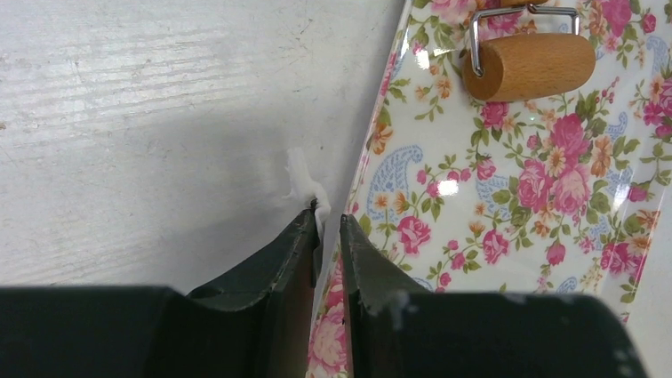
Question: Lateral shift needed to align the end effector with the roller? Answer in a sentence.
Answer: It's 82 millimetres to the right.

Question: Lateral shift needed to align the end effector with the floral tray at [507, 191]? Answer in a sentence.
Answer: It's 95 millimetres to the right.

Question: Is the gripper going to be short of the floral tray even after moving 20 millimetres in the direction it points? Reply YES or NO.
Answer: YES

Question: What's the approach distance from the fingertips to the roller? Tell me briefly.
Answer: Around 60 millimetres forward.

